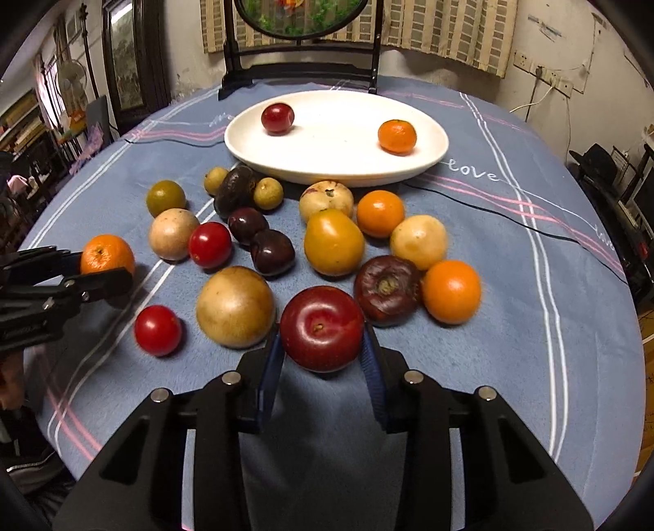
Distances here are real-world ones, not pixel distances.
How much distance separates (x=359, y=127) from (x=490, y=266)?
0.237m

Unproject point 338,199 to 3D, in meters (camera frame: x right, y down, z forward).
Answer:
(0.010, -0.047, 0.173)

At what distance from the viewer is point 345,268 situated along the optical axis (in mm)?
150

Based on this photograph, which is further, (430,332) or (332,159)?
(332,159)

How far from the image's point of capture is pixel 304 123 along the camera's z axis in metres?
0.301

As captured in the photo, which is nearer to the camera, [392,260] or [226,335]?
[226,335]

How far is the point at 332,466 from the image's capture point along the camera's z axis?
0.094 metres

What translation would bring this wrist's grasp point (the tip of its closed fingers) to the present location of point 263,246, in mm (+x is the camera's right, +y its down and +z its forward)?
(-38, -49, 23)

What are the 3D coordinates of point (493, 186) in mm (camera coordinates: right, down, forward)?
(191, -91, 225)

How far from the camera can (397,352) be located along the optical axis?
9.3 cm

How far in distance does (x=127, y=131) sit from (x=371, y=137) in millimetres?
1955

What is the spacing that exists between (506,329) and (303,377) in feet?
0.448

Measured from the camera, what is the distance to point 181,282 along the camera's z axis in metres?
0.160

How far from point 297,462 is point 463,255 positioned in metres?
0.177

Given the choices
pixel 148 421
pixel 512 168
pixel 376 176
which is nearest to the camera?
pixel 148 421

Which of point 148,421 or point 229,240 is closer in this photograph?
point 148,421

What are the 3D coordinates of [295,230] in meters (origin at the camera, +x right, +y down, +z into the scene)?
(-0.022, -0.028, 0.190)

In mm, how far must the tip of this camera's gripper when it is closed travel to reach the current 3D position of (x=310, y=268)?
53

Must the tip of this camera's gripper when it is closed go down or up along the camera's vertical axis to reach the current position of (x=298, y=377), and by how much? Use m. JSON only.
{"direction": "down", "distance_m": 0.022}

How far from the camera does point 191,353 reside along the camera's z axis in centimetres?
12.8

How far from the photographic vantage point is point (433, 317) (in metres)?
0.143

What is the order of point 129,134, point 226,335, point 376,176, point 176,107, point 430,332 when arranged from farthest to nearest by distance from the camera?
point 176,107 → point 129,134 → point 376,176 → point 430,332 → point 226,335

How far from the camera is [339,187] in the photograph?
18.0cm

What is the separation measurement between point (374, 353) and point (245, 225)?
121 millimetres

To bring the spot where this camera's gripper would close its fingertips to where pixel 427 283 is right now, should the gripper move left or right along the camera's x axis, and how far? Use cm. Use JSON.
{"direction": "right", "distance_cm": 5.9}

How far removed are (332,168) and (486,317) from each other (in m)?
0.189

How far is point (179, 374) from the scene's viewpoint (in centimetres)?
12.0
